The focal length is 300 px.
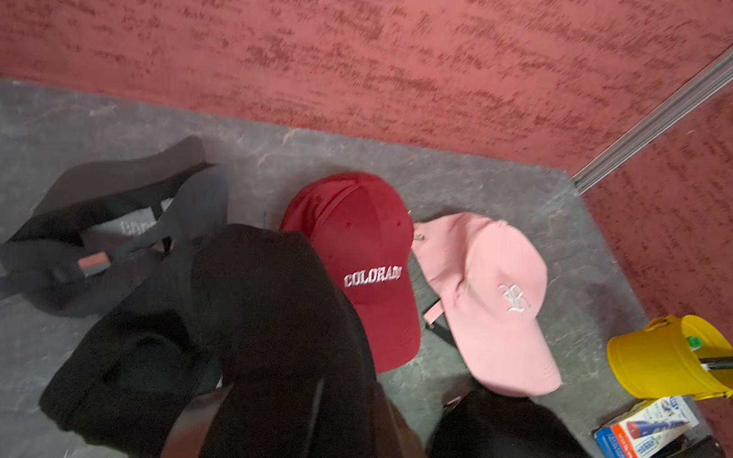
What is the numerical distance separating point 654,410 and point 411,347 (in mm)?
404

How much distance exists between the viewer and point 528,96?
0.57 metres

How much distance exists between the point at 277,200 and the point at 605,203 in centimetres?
76.9

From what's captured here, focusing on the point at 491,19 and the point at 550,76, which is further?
the point at 550,76

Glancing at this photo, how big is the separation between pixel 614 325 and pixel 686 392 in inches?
5.15

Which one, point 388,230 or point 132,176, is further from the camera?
point 132,176

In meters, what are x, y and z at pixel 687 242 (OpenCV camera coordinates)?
(0.617, 0.025, 0.592)

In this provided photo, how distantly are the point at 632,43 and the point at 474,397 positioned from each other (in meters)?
0.58

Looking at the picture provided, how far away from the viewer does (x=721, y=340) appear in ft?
1.45

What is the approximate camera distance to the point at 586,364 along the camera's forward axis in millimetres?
493

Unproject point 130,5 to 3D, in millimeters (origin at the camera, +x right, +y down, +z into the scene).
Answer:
(-312, -276, 394)

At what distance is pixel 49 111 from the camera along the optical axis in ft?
1.39

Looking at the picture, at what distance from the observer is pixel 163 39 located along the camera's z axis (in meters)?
0.43

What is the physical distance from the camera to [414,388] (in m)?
0.39

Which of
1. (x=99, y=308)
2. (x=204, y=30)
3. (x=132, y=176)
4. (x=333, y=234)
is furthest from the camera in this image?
(x=204, y=30)

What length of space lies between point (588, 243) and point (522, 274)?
0.30 m

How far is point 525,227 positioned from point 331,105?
441mm

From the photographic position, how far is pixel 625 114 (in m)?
0.63

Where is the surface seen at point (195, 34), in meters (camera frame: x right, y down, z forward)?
(-0.244, -0.261, 0.429)

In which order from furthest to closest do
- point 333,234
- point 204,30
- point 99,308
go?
1. point 204,30
2. point 333,234
3. point 99,308

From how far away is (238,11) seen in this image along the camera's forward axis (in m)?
0.41

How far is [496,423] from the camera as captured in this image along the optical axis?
325 mm

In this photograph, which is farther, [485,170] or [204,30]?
[485,170]
